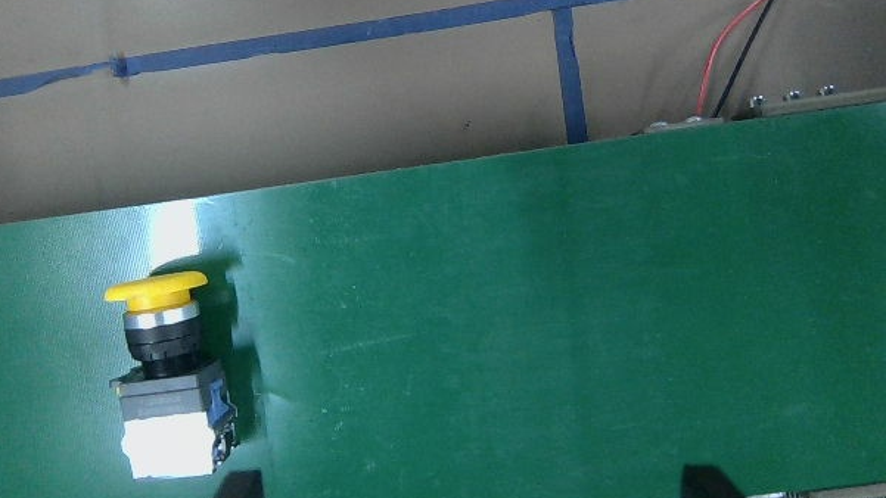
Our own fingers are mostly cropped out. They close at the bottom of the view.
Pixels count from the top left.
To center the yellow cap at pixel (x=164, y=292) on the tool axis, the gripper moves 114 mm to the left and 22 mm up.
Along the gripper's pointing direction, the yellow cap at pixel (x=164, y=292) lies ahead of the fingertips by 120 mm.
